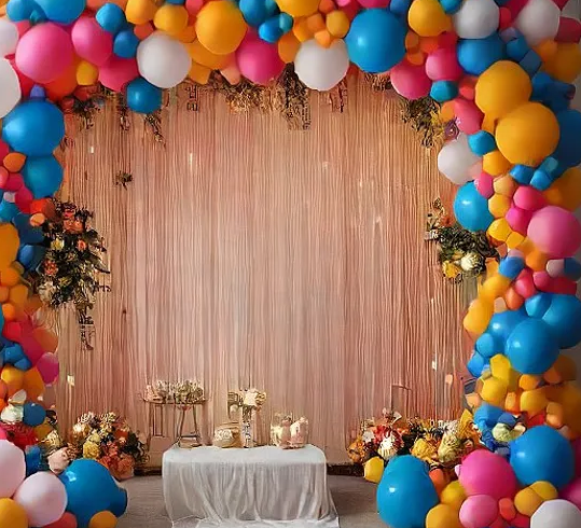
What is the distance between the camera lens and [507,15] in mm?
4316

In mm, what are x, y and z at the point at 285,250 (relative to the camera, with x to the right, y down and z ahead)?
(-31, -76, 5799)

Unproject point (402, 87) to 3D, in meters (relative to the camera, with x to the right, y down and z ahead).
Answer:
(0.48, -0.76, 4.46)

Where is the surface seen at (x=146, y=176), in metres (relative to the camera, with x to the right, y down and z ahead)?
(-0.81, -0.49, 5.75)

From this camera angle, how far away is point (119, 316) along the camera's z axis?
577 centimetres

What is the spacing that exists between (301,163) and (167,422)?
1.63 meters

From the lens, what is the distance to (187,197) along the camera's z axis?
5.75 m

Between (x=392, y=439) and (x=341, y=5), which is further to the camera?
(x=392, y=439)

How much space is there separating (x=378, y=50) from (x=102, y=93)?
1.49 m

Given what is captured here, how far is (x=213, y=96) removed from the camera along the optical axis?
18.9 ft

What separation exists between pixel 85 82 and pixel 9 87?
1.07ft

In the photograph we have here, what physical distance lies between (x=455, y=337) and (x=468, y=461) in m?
1.52

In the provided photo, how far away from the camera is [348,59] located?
436 cm

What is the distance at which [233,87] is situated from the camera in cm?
564

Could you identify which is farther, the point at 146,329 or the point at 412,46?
the point at 146,329

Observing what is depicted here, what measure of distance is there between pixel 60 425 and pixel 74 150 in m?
1.54

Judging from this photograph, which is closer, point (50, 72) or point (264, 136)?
point (50, 72)

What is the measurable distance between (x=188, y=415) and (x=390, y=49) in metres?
2.51

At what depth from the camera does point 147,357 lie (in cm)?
576

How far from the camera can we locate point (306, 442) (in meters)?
5.13

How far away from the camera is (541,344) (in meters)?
4.23
